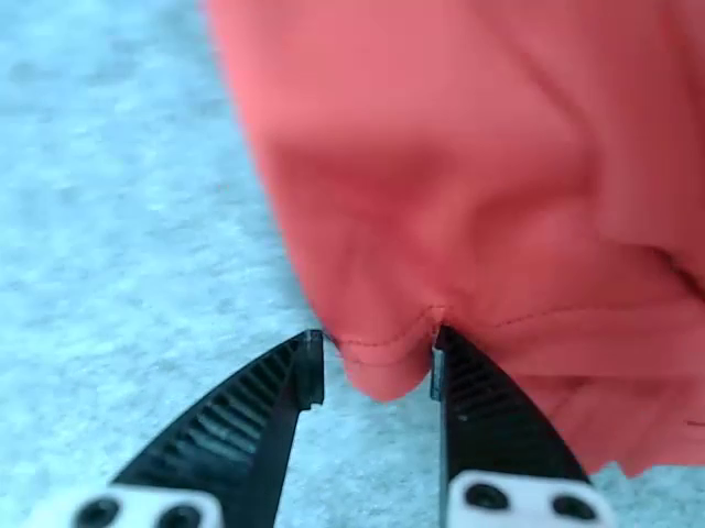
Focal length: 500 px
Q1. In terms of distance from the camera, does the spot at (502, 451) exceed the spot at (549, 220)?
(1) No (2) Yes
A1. (1) No

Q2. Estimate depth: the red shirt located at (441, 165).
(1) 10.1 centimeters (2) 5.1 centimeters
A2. (1) 10.1 centimeters

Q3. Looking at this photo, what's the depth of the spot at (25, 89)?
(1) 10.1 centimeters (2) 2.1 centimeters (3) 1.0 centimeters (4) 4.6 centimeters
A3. (1) 10.1 centimeters

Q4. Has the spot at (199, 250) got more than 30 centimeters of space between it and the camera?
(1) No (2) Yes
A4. (1) No

